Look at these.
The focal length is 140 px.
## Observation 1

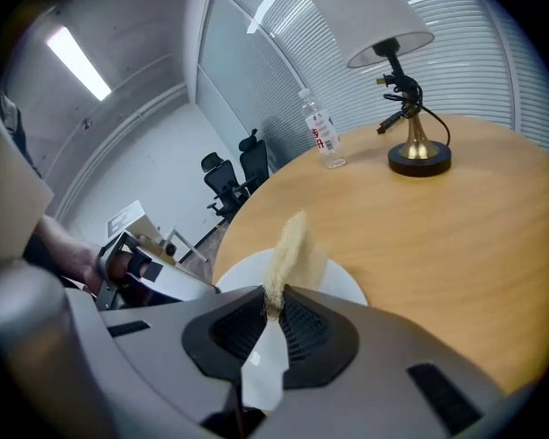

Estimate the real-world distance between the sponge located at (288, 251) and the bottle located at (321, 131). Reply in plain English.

The sponge located at (288, 251) and the bottle located at (321, 131) sit about 0.337 m from each other.

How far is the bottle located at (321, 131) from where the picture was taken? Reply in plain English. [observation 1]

Looking through the camera, the bottle located at (321, 131) is about 0.305 m away.

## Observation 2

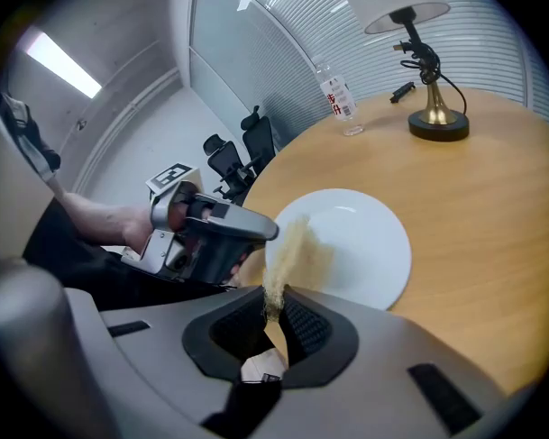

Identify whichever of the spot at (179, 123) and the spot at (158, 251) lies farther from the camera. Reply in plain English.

Depth comparison of the spot at (179, 123) and the spot at (158, 251): the farther is the spot at (179, 123).

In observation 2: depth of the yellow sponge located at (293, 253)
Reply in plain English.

From the lens, the yellow sponge located at (293, 253) is about 0.113 m away.

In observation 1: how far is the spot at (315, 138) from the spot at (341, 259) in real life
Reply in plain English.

The segment joining the spot at (341, 259) and the spot at (315, 138) has a length of 0.324 m.

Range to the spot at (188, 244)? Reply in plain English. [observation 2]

From the look of it, the spot at (188, 244) is 0.153 m from the camera.

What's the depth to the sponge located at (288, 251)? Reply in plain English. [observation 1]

The depth at the sponge located at (288, 251) is 0.116 m.

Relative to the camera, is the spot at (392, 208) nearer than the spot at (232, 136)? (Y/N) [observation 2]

Y.

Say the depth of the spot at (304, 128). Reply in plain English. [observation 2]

From the look of it, the spot at (304, 128) is 1.139 m from the camera.

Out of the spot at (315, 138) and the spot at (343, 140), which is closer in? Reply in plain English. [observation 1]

Checking the spot at (315, 138) against the spot at (343, 140), the one with less depth is the spot at (315, 138).

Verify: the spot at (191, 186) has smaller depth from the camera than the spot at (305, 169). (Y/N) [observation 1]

N.

